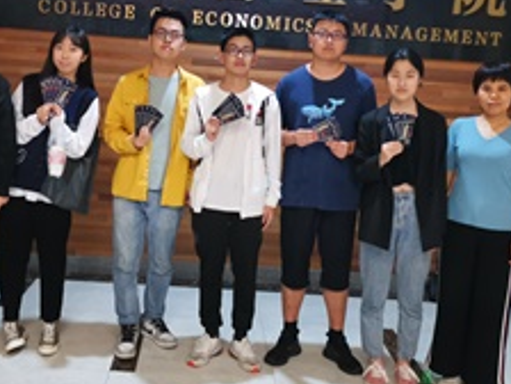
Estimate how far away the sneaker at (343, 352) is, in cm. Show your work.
Edge pixels: (331, 333), (357, 375)
Real size parallel to the image plane ≈ 25.3 cm
Size in the image = √((357 − 331)² + (375 − 333)²) = 49 px
Focal length ≈ 710 px
Distance from the camera = focal length × real size / size in the image = 710 × 25.3 / 49 = 366.6 cm
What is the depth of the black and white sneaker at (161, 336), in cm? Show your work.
Edge pixels: (144, 318), (174, 348)
Real size parallel to the image plane ≈ 22.6 cm
Size in the image = √((174 − 144)² + (348 − 318)²) = 42 px
Distance from the camera = focal length × real size / size in the image = 710 × 22.6 / 42 = 382.0 cm
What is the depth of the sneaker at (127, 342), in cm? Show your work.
Edge pixels: (130, 325), (124, 360)
Real size parallel to the image plane ≈ 18.5 cm
Size in the image = √((130 − 124)² + (360 − 325)²) = 36 px
Distance from the camera = focal length × real size / size in the image = 710 × 18.5 / 36 = 364.9 cm
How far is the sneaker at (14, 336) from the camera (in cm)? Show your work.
Edge pixels: (14, 322), (14, 354)
Real size parallel to the image plane ≈ 16.2 cm
Size in the image = 354 − 322 = 32 px
Distance from the camera = focal length × real size / size in the image = 710 × 16.2 / 32 = 359.4 cm
